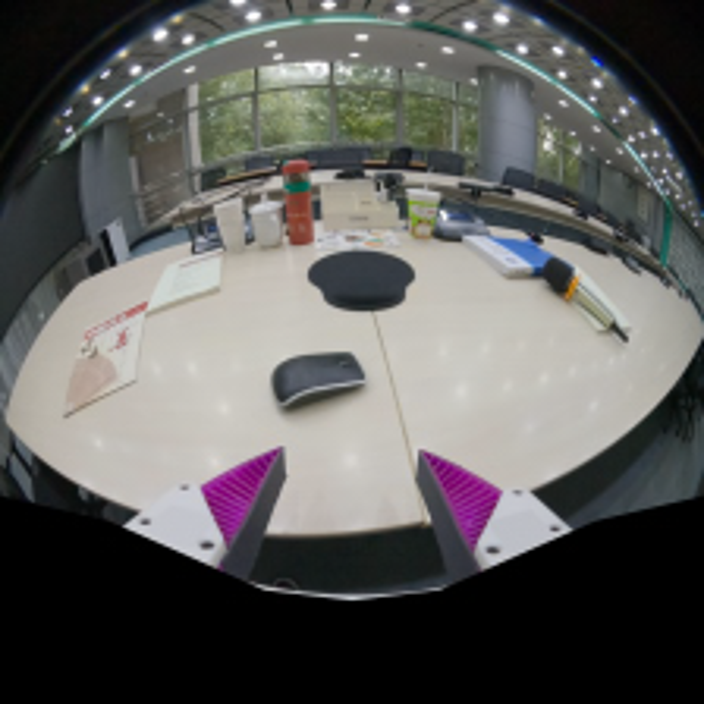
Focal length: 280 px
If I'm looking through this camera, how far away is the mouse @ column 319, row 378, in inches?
11.8 inches.
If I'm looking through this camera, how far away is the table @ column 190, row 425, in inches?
10.8 inches.
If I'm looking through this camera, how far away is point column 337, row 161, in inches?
98.5 inches.
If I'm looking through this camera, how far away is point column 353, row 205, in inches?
28.9 inches.
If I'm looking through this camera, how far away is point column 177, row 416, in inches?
11.1 inches.
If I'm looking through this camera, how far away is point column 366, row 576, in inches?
27.1 inches.
